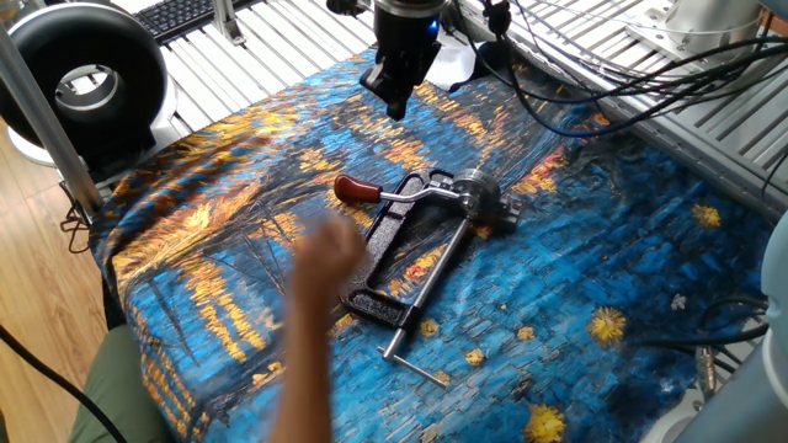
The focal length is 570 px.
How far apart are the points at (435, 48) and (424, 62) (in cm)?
2.1
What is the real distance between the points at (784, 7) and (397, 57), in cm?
39.2
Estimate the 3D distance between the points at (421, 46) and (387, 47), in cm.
3.9
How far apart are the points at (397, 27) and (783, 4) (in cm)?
36.4
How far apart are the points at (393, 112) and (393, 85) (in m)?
0.048
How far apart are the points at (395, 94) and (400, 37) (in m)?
0.090
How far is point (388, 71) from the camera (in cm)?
67.0
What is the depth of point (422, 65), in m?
0.723
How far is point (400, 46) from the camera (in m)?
0.635
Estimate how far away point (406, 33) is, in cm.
62.3
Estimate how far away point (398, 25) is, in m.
0.616
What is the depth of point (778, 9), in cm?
36.3
